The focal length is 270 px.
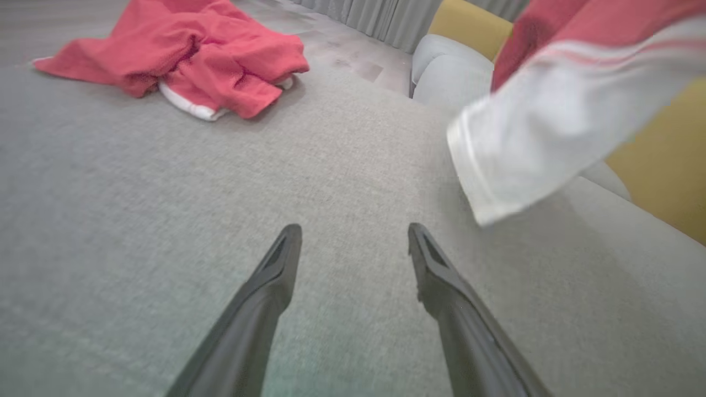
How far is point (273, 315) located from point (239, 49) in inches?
9.09

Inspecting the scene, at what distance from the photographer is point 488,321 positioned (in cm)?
6.6

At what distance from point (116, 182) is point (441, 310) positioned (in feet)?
0.58

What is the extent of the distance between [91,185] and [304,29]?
103.58 inches

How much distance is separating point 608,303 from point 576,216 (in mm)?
107

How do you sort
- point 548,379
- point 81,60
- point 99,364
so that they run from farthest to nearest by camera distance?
point 81,60 > point 548,379 > point 99,364

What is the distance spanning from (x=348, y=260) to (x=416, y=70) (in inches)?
75.58

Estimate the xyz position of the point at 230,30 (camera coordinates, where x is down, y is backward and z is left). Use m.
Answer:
(-0.166, -0.242, 0.114)

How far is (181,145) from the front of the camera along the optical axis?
17.6cm

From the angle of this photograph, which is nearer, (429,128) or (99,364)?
(99,364)

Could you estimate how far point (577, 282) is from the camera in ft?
0.67

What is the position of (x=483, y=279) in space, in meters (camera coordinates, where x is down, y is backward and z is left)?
(0.046, -0.179, -0.086)

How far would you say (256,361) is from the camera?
0.210 ft

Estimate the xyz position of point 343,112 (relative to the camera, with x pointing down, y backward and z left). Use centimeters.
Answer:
(-10.1, -27.6, 1.1)

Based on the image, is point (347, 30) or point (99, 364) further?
point (347, 30)

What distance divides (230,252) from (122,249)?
0.164 ft

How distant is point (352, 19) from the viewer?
10.527 ft

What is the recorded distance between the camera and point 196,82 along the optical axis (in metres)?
0.20

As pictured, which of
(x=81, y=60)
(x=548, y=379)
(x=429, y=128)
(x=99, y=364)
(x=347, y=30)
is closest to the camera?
(x=99, y=364)

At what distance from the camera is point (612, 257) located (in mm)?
245

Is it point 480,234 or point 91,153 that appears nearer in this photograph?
point 91,153

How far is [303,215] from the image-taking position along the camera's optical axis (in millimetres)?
169

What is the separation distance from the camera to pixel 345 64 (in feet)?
6.17
